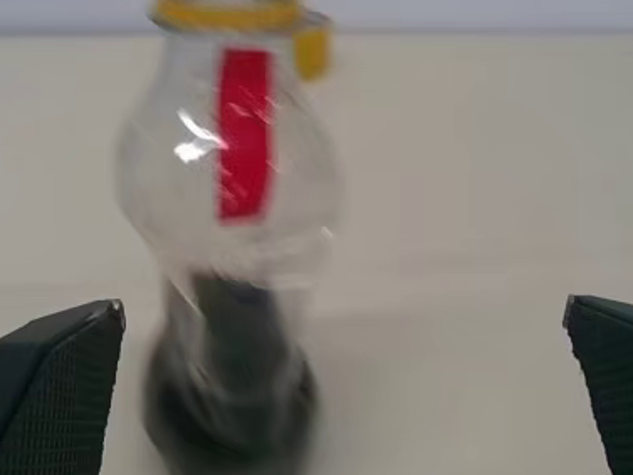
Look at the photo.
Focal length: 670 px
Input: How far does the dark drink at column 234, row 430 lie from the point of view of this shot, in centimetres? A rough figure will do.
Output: 19 centimetres
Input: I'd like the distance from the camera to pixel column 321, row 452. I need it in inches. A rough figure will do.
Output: 9 inches
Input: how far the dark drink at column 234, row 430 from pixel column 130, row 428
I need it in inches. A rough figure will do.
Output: 2 inches
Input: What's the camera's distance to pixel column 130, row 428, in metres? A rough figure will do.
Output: 0.22 metres
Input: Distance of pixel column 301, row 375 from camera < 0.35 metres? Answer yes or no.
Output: yes
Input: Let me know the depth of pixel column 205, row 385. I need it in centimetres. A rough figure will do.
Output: 18 centimetres
